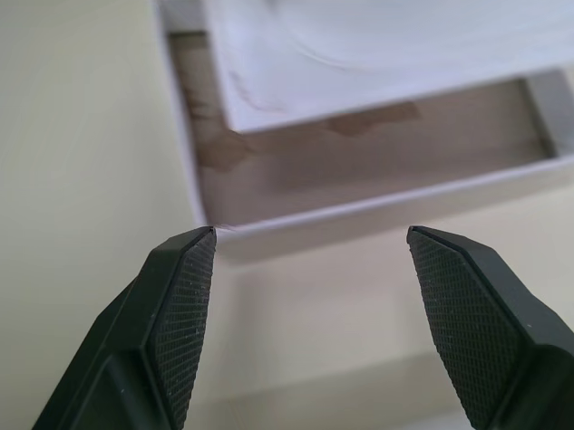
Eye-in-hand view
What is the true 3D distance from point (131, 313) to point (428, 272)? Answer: Approximately 0.070 m.
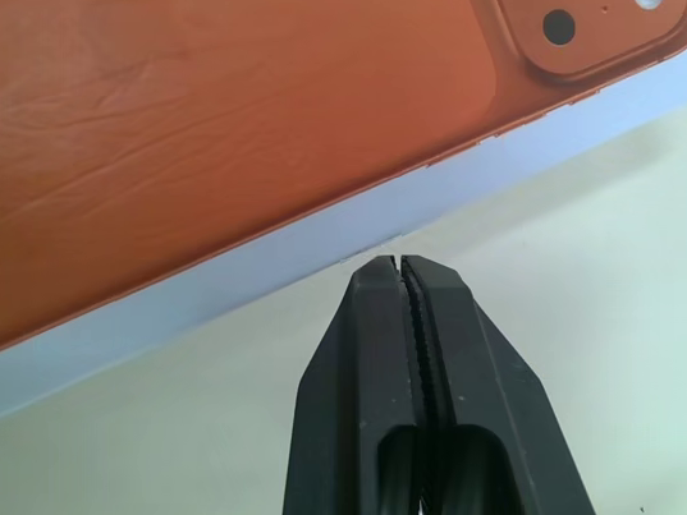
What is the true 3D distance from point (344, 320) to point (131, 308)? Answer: Approximately 0.040 m.
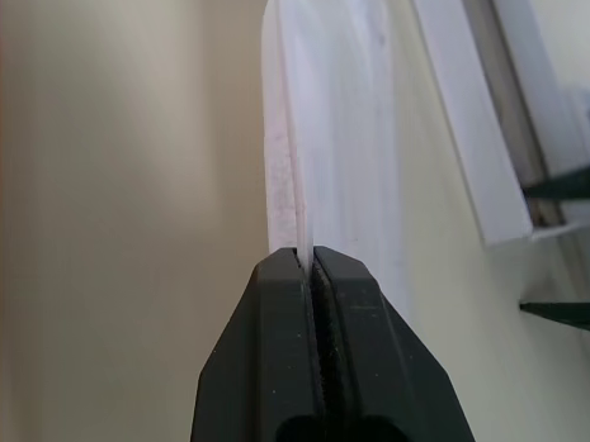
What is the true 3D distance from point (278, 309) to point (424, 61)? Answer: Approximately 0.224 m.
